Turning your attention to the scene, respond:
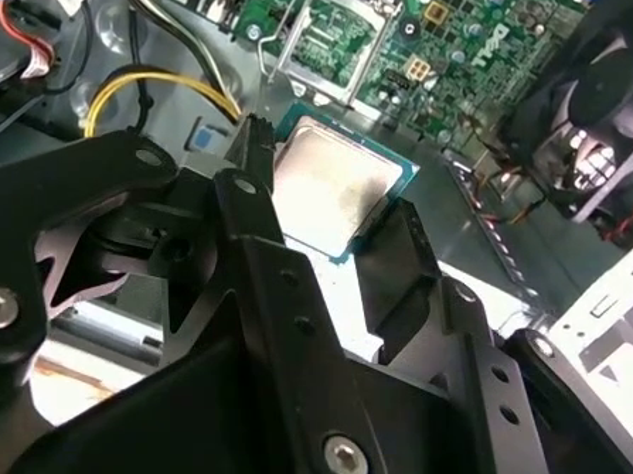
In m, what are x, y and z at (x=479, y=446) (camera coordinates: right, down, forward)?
(0.023, 0.030, 0.081)

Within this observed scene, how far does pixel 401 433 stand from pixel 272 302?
1.06 inches

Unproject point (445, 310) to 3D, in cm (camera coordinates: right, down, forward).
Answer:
(2.6, 1.5, 11.8)

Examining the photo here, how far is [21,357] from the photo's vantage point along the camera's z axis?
0.062 metres

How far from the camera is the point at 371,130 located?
344 millimetres

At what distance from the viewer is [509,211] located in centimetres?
31.9

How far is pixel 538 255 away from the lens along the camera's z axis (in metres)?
0.279

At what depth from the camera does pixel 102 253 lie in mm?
103

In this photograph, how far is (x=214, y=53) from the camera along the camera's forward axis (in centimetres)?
32.7

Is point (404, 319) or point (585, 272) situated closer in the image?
point (404, 319)

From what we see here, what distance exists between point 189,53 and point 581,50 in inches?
8.29

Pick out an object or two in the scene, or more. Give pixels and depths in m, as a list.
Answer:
- cpu (339,174): 0.150 m
- black fan (623,113): 0.226 m

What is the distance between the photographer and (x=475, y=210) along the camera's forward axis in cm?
30.5

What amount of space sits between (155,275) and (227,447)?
51mm

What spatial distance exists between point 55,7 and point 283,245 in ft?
0.922

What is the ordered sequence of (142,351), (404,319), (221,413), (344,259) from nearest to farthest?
1. (221,413)
2. (404,319)
3. (344,259)
4. (142,351)

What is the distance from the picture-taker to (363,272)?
0.156m
